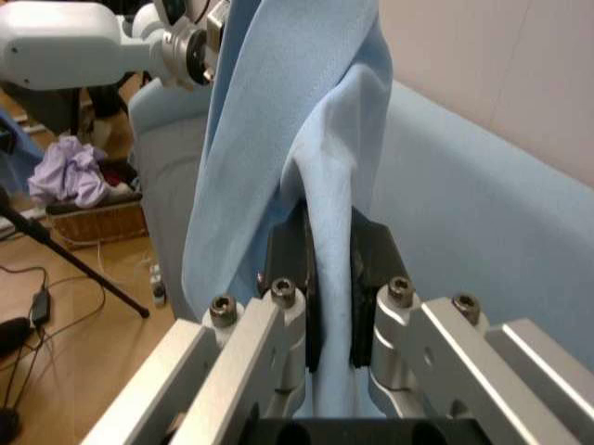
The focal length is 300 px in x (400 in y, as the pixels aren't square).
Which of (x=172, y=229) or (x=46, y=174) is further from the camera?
(x=46, y=174)

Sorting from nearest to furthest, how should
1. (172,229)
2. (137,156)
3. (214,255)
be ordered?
1. (214,255)
2. (172,229)
3. (137,156)

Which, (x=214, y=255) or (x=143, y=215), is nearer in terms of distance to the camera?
(x=214, y=255)

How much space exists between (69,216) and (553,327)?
1.720 m

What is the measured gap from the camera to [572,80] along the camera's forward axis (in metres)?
0.574

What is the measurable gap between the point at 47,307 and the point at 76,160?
0.501m

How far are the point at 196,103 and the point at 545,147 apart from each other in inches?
52.74

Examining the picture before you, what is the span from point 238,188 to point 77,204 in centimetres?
155.0

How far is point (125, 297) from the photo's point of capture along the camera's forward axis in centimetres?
121.3

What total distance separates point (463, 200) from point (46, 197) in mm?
1632

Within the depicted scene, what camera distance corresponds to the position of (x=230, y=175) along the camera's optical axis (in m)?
0.122

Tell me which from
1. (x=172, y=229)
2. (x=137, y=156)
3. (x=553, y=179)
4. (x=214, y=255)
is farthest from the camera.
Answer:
(x=137, y=156)

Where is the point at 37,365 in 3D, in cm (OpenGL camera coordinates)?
(-98.4, -41.5, -115.0)

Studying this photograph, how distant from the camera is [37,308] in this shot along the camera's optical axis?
4.175 ft

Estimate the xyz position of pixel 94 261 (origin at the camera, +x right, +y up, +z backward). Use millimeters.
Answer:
(-937, -140, -1409)

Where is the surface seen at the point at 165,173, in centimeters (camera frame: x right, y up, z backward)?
(-48.6, 13.8, -114.5)

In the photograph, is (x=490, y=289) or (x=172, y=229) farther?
(x=172, y=229)

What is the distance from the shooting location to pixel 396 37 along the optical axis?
893 millimetres

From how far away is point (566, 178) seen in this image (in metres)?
0.592

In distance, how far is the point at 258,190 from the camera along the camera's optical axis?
119 millimetres

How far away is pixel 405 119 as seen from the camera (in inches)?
31.56

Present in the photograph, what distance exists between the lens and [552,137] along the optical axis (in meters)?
0.622

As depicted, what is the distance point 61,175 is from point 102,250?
30.4 cm
